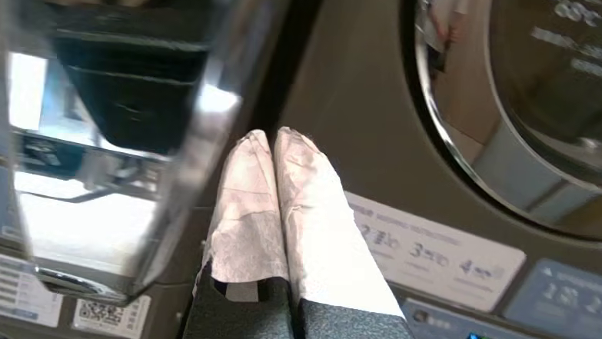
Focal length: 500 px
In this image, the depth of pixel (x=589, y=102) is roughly 586 mm.
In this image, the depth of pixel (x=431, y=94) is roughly 569 mm.
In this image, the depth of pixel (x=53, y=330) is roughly 703 mm.
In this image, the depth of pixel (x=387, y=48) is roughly 557 mm.
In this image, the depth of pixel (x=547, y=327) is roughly 705 mm.
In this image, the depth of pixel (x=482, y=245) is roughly 648 mm.
